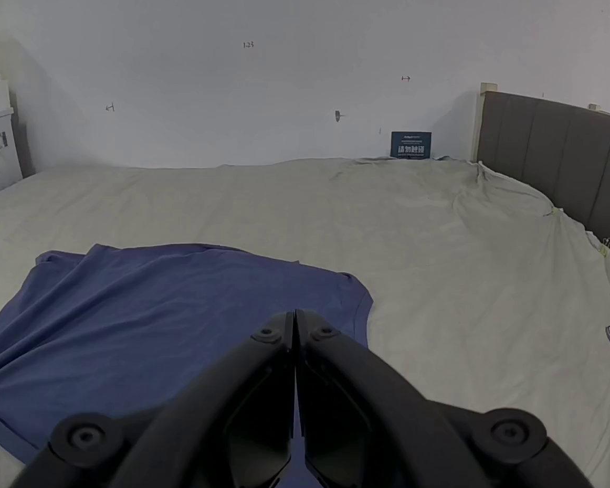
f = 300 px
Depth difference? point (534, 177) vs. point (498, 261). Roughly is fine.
21 cm
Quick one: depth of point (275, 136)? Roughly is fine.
111 cm
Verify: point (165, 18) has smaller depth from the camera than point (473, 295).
No
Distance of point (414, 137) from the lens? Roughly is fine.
111 cm
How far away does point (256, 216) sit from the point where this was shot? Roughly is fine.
71 cm
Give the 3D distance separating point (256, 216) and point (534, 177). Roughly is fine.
81 cm
